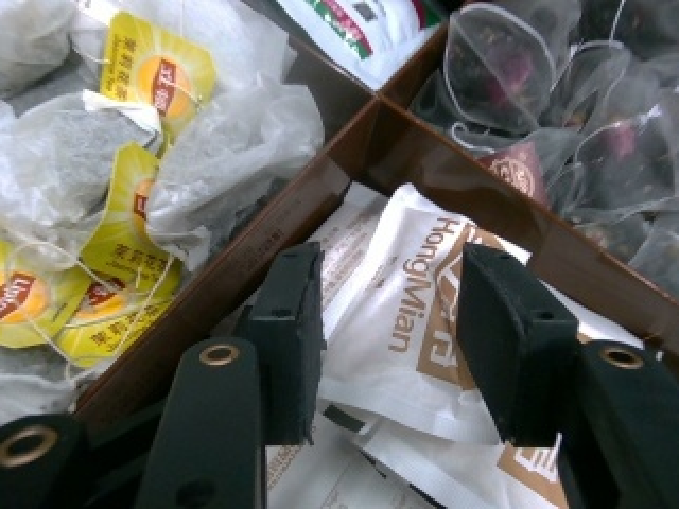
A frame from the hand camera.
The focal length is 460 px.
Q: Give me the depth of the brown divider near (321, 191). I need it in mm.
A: 130 millimeters
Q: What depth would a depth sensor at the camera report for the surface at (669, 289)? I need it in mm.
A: 123 millimeters
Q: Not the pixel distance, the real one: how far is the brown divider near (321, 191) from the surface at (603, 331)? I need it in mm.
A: 87 millimeters
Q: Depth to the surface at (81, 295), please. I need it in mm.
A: 108 millimeters
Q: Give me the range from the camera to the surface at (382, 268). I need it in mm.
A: 102 millimeters
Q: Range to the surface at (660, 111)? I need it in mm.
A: 127 millimeters
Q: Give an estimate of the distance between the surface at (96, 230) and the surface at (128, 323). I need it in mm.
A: 23 millimeters
